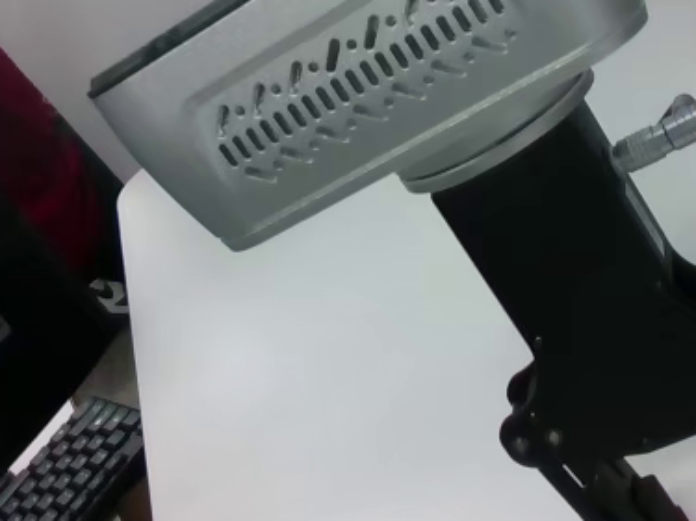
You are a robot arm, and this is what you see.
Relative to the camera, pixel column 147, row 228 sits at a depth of 69 cm.
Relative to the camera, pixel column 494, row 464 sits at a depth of 41 cm.
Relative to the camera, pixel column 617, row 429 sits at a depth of 28 cm.
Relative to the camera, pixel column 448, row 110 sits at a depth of 21 cm.
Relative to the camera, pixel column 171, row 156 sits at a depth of 22 cm.
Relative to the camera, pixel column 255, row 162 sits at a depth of 22 cm.
